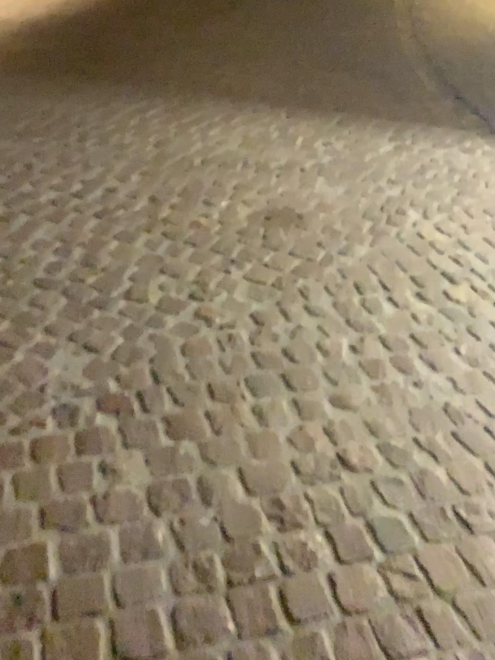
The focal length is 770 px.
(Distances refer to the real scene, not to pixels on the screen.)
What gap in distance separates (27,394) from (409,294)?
1241 mm

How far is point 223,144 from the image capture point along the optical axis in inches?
141

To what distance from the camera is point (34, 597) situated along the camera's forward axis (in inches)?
56.9

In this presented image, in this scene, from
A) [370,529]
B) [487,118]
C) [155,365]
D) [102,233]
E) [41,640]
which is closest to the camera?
[41,640]

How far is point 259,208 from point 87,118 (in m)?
1.30

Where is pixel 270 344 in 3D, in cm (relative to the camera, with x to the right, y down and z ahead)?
(6, 4, 219)

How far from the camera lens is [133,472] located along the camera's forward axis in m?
1.74

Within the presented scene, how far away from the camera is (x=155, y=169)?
10.8ft

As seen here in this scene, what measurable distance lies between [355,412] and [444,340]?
46cm

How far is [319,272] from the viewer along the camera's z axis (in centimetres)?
256

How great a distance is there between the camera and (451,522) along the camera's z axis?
5.55 ft

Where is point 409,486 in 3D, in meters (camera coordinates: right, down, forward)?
(0.36, 0.35, 1.77)

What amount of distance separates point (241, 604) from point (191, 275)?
4.05 feet

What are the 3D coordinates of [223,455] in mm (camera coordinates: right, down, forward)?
(-56, 290, 1809)

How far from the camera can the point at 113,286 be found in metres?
2.40

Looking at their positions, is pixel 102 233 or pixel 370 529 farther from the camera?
pixel 102 233

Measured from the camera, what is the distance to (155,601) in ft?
4.81

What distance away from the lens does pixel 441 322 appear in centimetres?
235

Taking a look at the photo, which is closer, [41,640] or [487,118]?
[41,640]

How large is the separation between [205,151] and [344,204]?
79 centimetres

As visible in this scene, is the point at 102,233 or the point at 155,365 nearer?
the point at 155,365

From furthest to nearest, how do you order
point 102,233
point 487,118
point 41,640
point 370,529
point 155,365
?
point 487,118, point 102,233, point 155,365, point 370,529, point 41,640

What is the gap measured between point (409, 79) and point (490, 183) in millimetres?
1587
